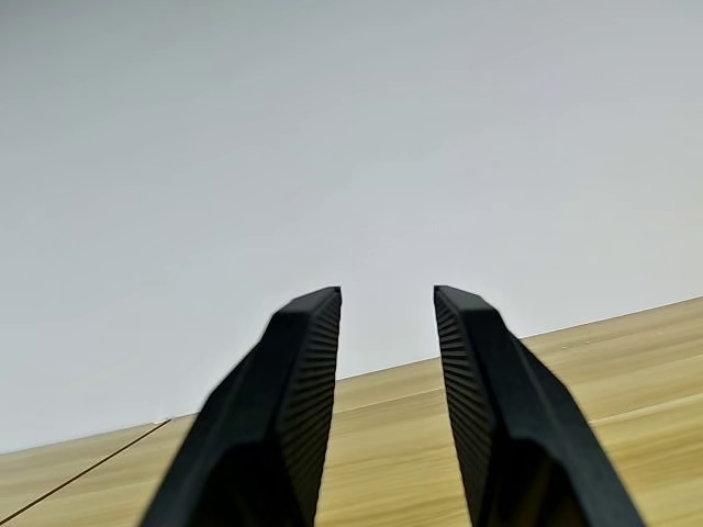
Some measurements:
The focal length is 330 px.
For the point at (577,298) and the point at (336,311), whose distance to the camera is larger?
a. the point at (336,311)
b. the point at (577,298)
b
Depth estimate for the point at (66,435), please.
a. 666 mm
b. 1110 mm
a
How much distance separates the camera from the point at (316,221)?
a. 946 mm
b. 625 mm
b
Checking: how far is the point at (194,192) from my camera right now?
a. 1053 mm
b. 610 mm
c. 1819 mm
b
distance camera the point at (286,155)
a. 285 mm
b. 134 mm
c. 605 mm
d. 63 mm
c
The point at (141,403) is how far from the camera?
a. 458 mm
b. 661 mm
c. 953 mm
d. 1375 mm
b
